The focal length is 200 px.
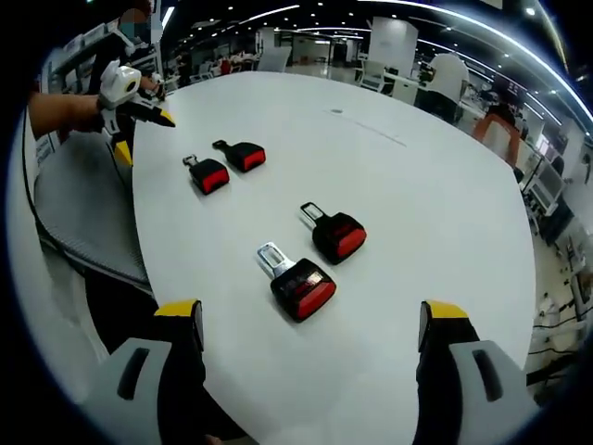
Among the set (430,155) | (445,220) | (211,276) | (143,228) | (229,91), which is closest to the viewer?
(211,276)

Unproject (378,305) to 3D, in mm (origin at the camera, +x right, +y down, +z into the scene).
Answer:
(79, 85, 179)

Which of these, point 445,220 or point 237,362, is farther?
point 445,220

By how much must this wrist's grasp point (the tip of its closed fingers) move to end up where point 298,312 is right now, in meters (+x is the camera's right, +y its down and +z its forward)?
(-0.006, 0.016, 0.033)

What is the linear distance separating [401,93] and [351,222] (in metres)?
3.244

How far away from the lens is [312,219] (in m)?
0.246

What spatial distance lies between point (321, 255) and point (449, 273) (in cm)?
17.9

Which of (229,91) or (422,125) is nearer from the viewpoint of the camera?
(422,125)

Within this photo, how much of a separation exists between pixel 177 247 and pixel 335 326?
208mm

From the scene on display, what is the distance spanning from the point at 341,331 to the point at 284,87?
0.980 m

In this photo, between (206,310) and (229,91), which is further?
(229,91)

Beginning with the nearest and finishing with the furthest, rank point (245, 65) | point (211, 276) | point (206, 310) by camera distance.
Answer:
point (206, 310)
point (211, 276)
point (245, 65)

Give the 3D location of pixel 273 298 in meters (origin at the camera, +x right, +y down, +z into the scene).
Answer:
(-0.027, 0.075, 0.182)

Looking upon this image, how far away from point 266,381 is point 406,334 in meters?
0.142

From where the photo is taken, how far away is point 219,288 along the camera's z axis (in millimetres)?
184

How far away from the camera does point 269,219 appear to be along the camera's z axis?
25.1 cm

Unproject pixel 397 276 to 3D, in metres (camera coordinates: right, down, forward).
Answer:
(0.111, 0.062, 0.201)

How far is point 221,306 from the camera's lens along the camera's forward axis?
0.172m

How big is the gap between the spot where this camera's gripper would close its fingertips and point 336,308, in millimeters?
64

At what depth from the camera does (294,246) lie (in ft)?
0.740

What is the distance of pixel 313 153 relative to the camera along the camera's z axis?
1.214ft

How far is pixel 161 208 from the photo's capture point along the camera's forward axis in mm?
258

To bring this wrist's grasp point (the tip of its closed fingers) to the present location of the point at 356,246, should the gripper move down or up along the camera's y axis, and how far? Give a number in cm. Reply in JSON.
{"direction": "up", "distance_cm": 3.6}

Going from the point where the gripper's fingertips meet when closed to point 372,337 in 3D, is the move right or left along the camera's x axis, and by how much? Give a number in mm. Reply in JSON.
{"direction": "right", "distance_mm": 64}

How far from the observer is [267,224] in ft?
0.803

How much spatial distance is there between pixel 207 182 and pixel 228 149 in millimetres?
92

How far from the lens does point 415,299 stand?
0.181 meters
